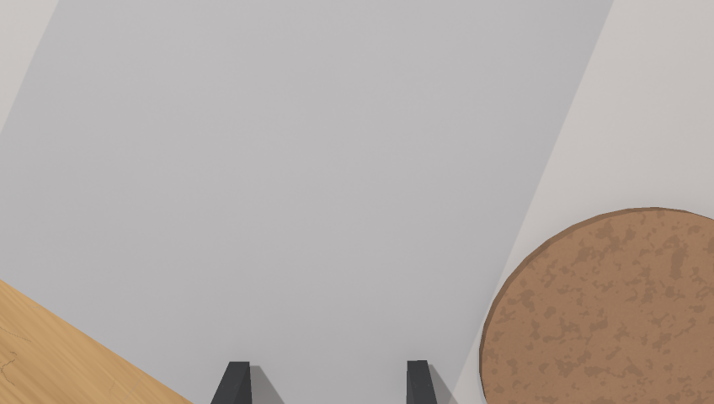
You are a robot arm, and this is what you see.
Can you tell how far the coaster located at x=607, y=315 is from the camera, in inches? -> 5.9 inches
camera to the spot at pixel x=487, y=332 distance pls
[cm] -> 15.2 centimeters
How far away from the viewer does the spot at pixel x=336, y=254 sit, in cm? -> 15.1 centimeters
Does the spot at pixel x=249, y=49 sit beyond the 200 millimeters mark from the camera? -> nope
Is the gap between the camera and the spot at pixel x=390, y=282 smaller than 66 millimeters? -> nope
